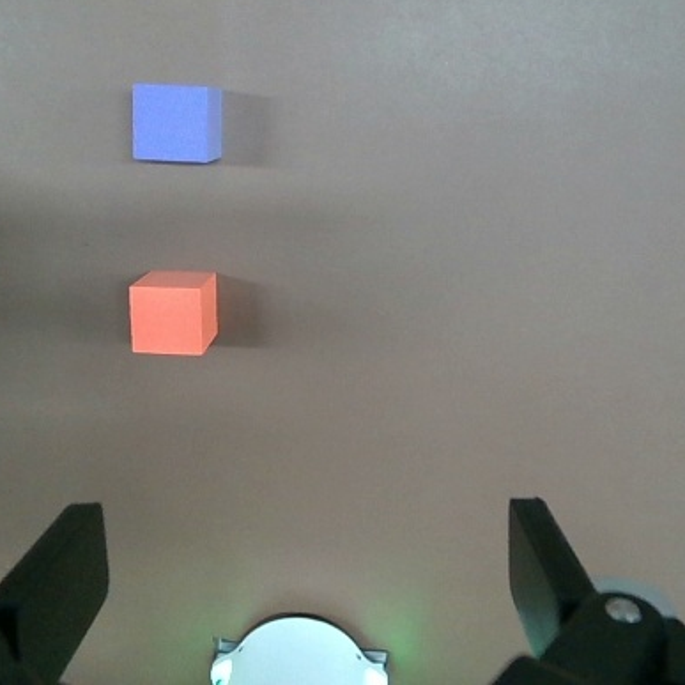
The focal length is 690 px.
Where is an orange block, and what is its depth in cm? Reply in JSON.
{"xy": [174, 314], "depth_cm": 58.6}
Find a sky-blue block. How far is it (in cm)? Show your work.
Pixel: (177, 119)
Edge pixels: (133, 123), (222, 123)
Apparent size = 222 − 133 = 89 px
Physical size ≈ 7.1 cm
Depth = focal length × physical size ÷ apparent size = 690 × 7.1 ÷ 89 = 55.0 cm
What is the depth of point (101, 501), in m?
0.700
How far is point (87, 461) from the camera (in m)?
0.690
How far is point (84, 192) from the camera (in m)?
0.627
